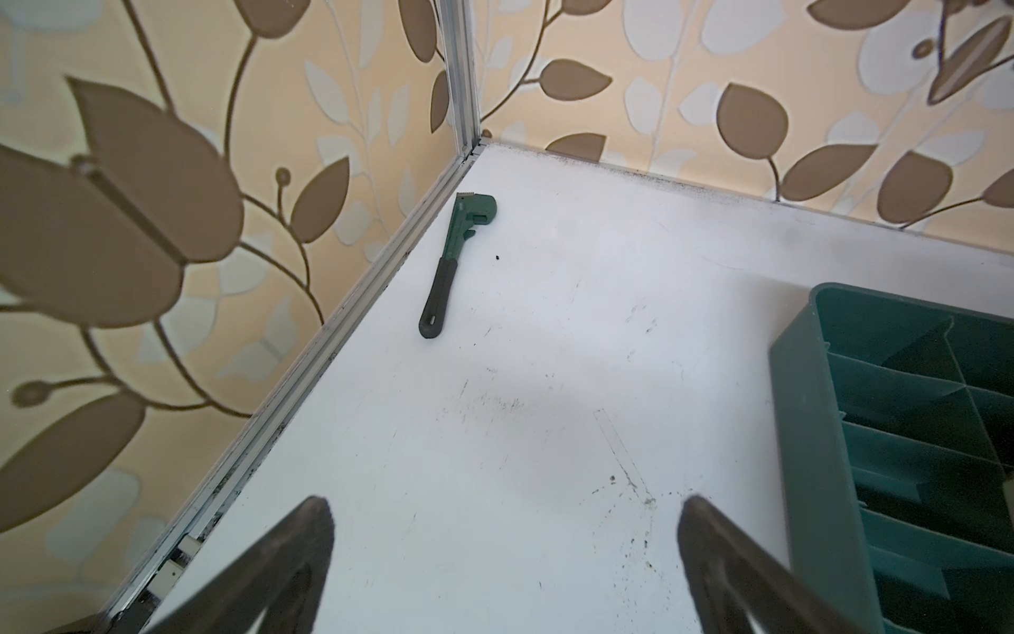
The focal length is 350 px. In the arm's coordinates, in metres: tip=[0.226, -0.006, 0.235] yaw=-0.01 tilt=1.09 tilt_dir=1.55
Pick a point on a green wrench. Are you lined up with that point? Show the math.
Green wrench: at (450, 257)
Where the gripper would land if lowered vertically: (498, 568)
Error right in the picture ~ -0.061 m
Error up in the picture ~ 0.307 m
Picture right, in the arm's axes = (cos(yaw), sin(yaw)) = (cos(-0.01), sin(-0.01)) = (1.000, -0.010)
Picture up, in the arm's axes = (-sin(yaw), cos(yaw)) = (0.010, 1.000)
Move = error right * picture right + error up * picture up = -0.061 * (1.000, -0.010) + 0.307 * (0.010, 1.000) = (-0.058, 0.308) m
New position = tip + move = (0.226, -0.006) + (-0.058, 0.308) = (0.168, 0.302) m
Distance to move = sqrt((-0.058)**2 + 0.308**2) = 0.313 m
Lined up (within 0.02 m)? 0.313 >= 0.02, so no
